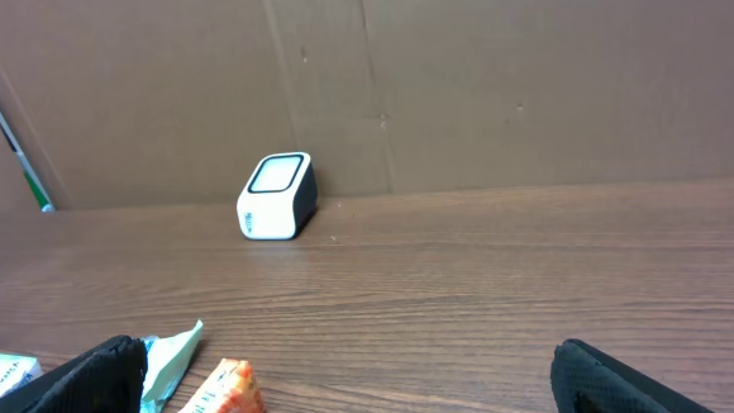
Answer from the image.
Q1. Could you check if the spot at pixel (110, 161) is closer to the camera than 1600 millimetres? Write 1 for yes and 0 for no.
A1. 1

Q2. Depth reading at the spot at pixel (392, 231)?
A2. 540 millimetres

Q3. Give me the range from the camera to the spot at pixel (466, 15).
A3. 521 millimetres

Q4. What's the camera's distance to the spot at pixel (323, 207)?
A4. 656 millimetres

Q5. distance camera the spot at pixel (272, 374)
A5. 346 millimetres

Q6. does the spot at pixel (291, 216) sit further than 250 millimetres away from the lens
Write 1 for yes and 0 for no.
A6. 1

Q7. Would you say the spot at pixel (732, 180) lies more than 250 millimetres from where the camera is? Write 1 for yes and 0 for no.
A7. 1

